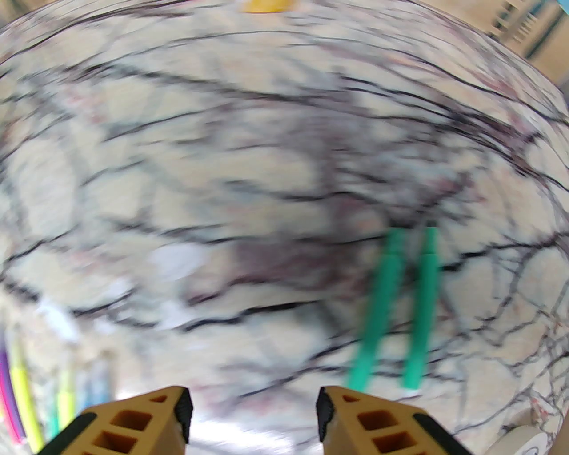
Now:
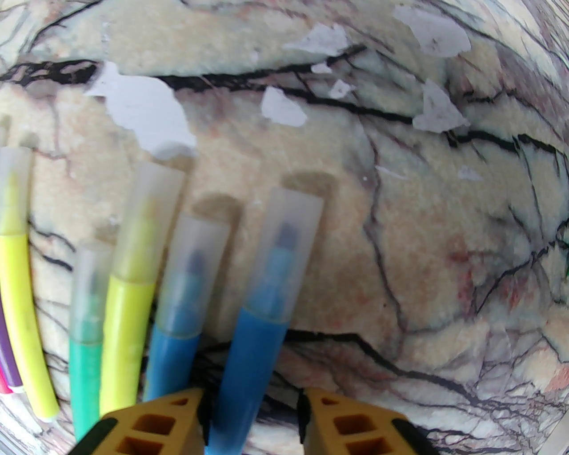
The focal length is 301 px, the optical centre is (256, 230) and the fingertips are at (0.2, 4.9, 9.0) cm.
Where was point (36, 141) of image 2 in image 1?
[19, 327]
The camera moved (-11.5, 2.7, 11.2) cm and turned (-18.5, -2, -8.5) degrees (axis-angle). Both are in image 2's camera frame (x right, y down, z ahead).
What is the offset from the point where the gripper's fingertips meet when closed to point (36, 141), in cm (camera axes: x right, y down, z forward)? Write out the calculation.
Match in image 1: (19, 327)
Lens distortion: too large to triangulate
Depth by eye: about 9.3 cm
Right of the camera: about -9.1 cm
Down from the camera: about -3.7 cm
From the fingertips = (right, down, depth) - fingertips = (-9.1, -3.7, 9.3) - (0.2, 4.9, 9.0) = (-9.3, -8.6, 0.3) cm
Would the fingertips close on that exact spot? no
